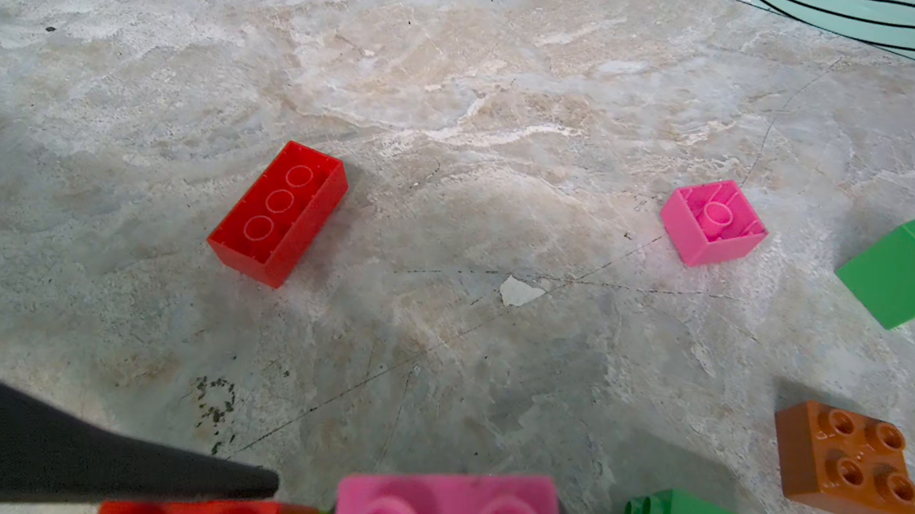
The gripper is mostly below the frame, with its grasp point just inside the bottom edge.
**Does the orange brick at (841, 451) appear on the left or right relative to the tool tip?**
right

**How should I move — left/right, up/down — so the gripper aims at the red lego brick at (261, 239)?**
left: 8.0 centimetres, up: 0.5 centimetres

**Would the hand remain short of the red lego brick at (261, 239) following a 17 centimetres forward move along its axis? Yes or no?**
no

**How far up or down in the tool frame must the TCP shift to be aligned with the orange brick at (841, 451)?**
down: 4.7 centimetres

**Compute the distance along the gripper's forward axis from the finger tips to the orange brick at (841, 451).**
5.4 centimetres

